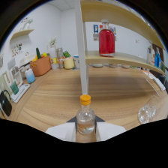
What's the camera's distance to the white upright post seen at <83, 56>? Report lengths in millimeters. 114
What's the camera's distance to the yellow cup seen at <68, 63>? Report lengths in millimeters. 517
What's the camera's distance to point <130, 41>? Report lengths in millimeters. 1341
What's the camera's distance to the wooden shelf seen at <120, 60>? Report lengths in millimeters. 113
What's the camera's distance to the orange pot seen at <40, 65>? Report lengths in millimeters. 442
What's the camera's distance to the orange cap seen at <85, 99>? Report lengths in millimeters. 92
